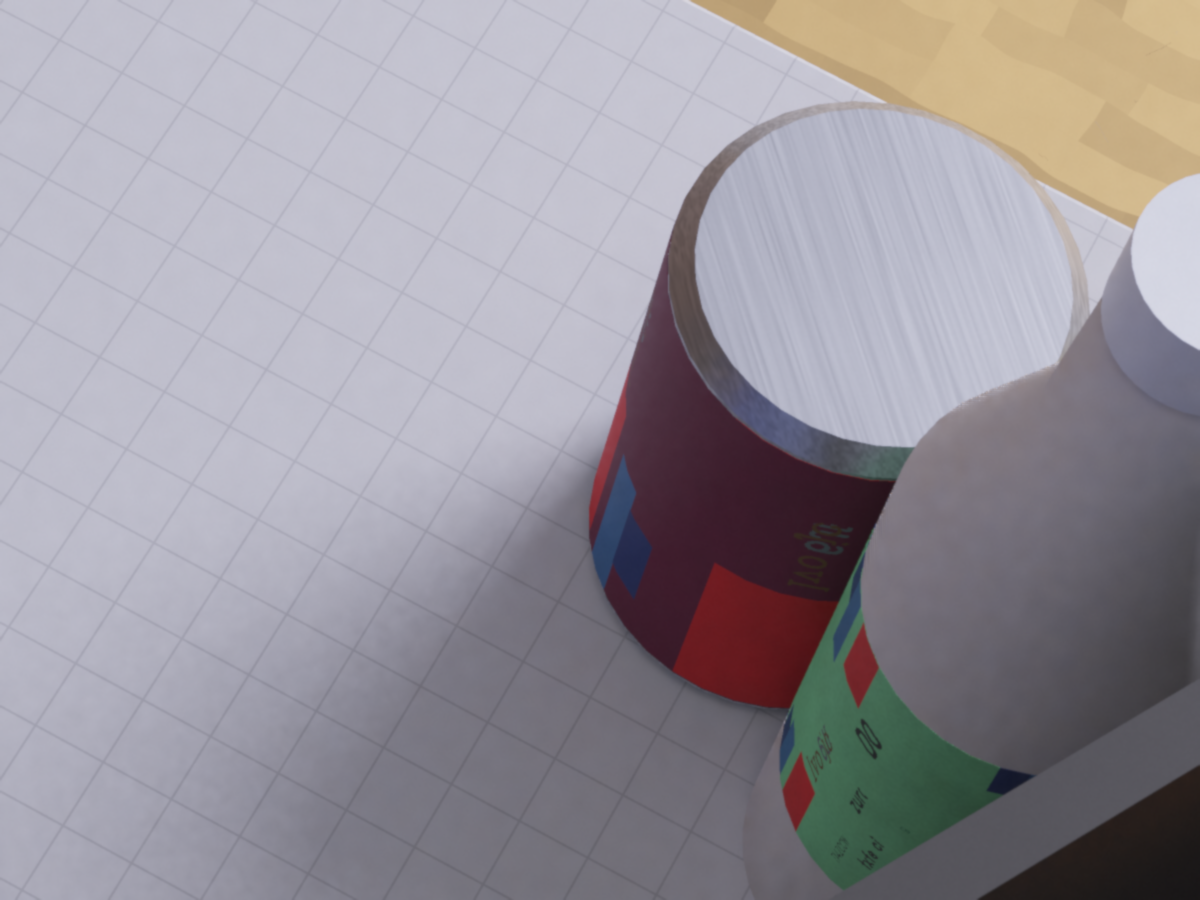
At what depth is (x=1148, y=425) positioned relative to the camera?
0.57 metres

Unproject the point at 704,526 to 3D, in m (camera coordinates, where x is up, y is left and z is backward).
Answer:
(-0.014, -0.019, -0.709)

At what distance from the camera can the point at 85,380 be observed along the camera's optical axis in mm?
777

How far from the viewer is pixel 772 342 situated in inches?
26.57

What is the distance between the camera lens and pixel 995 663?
0.62 meters

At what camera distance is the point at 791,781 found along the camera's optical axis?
0.71 m

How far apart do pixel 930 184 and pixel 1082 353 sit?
123 millimetres

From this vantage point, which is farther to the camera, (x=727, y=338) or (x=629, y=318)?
(x=629, y=318)

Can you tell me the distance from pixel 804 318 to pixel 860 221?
2.2 centimetres

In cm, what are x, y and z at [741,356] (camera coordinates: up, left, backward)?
(1.6, -2.4, -67.3)

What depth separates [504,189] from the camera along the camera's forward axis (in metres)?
0.81

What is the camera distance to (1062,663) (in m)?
0.61

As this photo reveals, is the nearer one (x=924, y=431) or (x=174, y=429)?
(x=924, y=431)

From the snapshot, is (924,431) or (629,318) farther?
(629,318)

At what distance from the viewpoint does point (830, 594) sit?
0.71 m

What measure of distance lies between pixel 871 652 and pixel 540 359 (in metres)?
0.16

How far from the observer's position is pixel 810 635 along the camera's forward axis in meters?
0.73

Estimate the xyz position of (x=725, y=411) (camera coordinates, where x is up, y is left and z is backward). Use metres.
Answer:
(0.007, -0.021, -0.675)

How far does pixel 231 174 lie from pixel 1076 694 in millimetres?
255

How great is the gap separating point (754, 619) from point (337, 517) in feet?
0.30

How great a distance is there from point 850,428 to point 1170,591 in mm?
84
